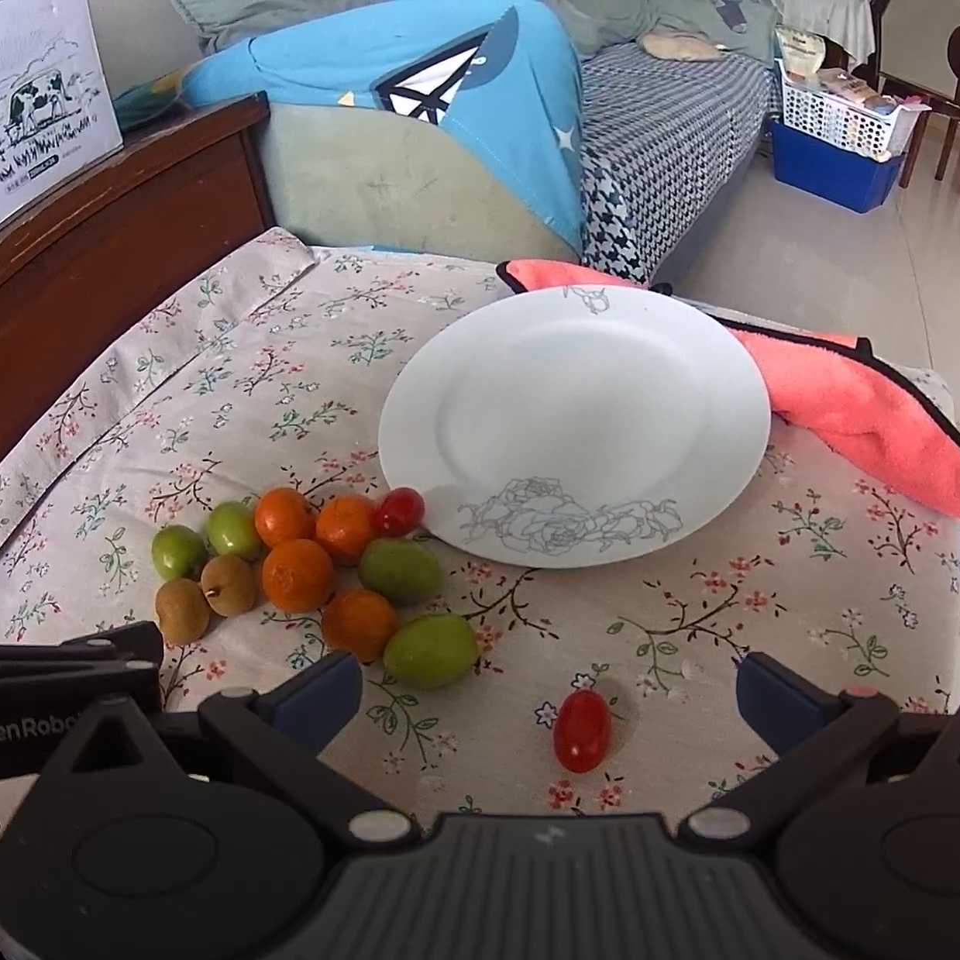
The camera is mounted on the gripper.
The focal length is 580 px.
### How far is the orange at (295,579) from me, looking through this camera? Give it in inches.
9.0 in, roughly.

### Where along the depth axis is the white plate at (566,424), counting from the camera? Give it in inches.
About 12.0 in from the camera.

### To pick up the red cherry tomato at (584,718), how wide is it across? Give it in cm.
That'd be about 2.1 cm.

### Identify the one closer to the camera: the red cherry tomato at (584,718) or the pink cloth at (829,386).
It looks like the red cherry tomato is nearer.

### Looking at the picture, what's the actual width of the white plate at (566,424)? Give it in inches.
Best guess: 8.1 in.

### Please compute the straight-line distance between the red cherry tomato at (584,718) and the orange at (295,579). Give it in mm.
The distance is about 133 mm.

